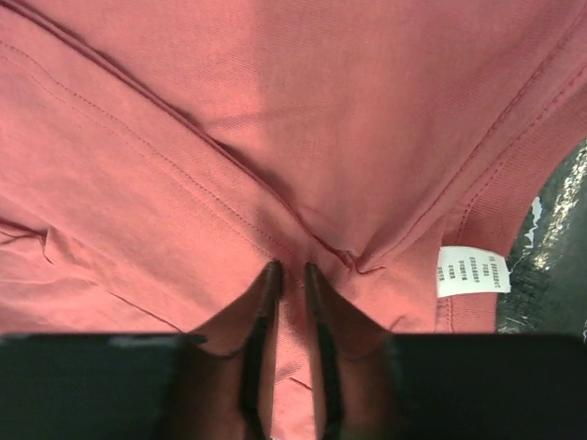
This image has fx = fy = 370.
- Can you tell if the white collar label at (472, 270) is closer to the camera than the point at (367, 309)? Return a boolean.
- true
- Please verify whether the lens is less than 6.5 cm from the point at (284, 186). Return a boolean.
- false
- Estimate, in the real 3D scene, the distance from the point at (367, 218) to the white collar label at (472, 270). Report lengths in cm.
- I get 4.6 cm.
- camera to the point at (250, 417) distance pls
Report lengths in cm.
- The depth is 6.2 cm.
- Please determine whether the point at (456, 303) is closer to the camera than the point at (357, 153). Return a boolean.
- false
